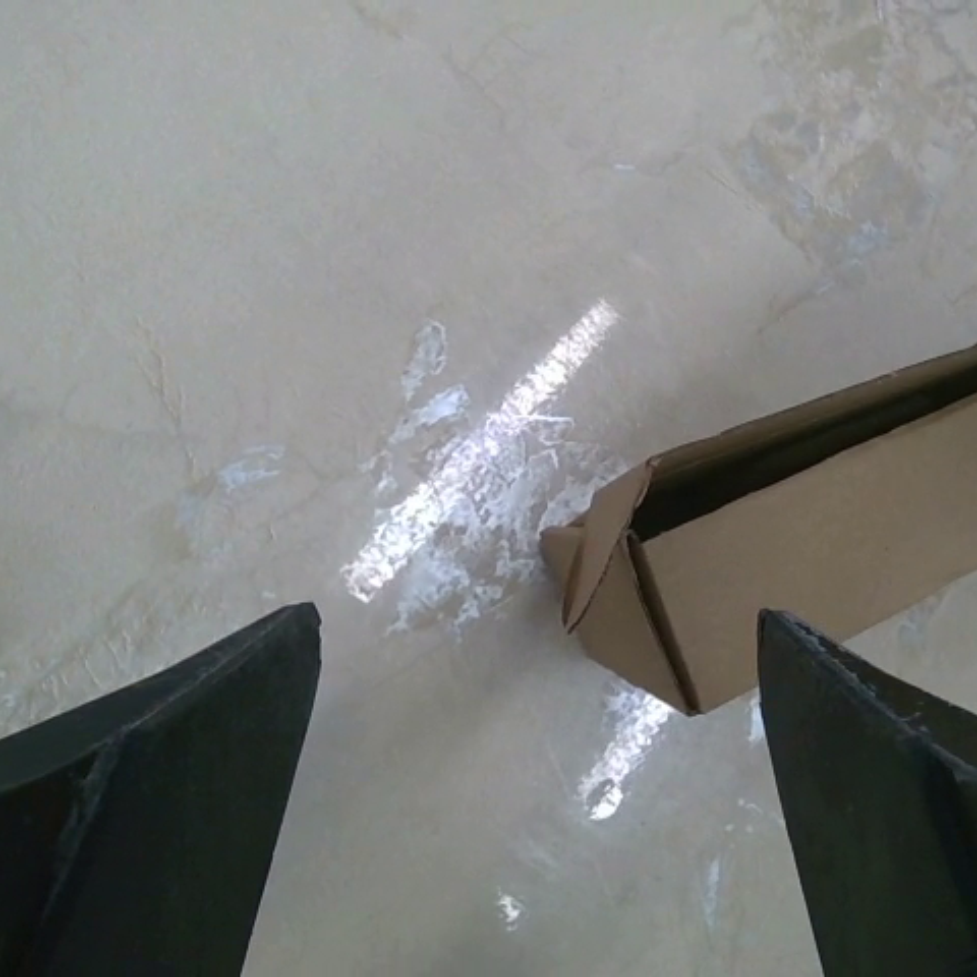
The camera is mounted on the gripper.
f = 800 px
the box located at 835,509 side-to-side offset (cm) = right 7.8
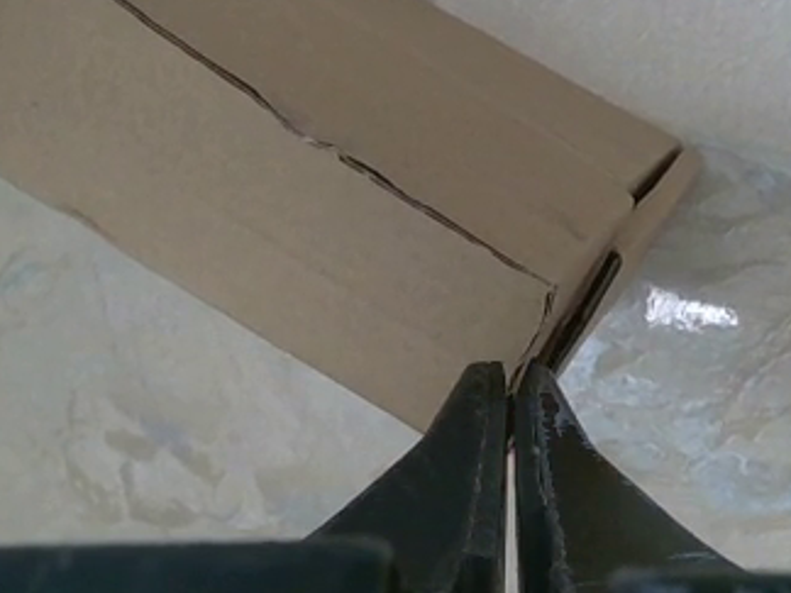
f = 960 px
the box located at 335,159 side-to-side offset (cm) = left 3.0
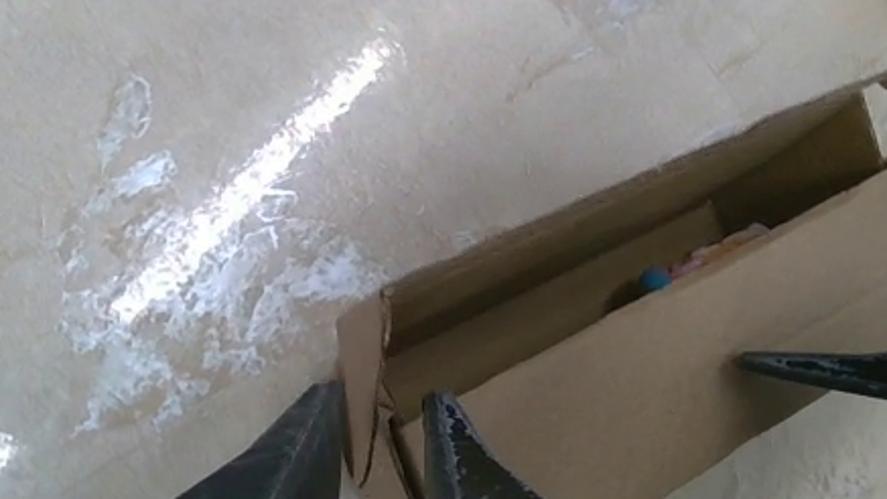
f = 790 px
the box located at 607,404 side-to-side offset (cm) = right 5.4
